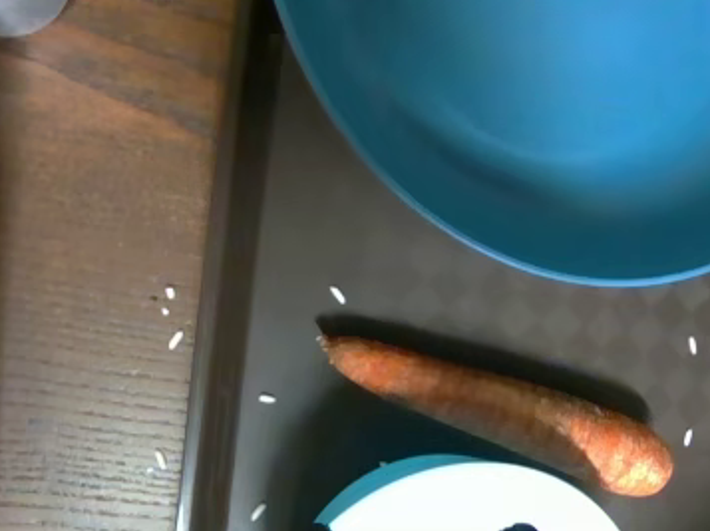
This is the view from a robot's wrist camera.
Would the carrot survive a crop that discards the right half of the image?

no

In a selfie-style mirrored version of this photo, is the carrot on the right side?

no

